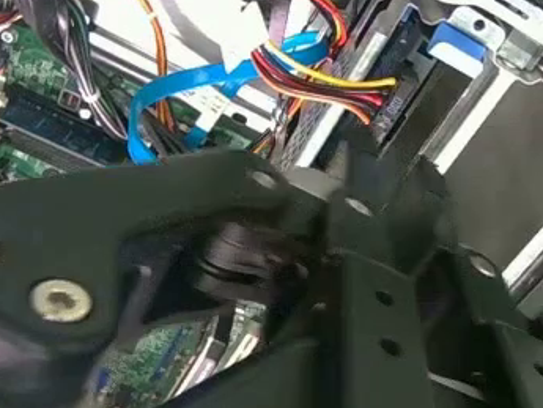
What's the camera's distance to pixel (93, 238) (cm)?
The z-distance from the camera to pixel (93, 238) is 8 centimeters.
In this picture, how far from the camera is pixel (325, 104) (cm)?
The distance between the lens and pixel (325, 104) is 22 centimeters.
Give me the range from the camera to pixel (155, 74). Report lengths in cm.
Seen from the camera, pixel (155, 74) lies at a depth of 35 centimeters.
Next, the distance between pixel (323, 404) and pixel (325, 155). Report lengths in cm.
In the real scene, pixel (323, 404) and pixel (325, 155) are separated by 14 centimeters, point to point.
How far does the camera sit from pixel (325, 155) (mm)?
The camera sees pixel (325, 155) at a depth of 212 millimeters.
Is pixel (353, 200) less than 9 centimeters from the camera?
No
